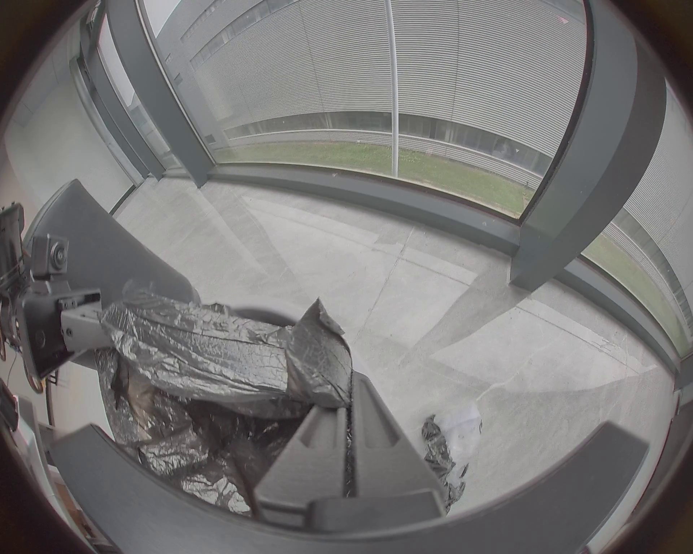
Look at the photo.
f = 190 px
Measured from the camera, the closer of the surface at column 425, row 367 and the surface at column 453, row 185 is the surface at column 425, row 367.
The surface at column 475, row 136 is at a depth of 11.3 inches.
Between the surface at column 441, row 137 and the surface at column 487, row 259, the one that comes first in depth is the surface at column 441, row 137.
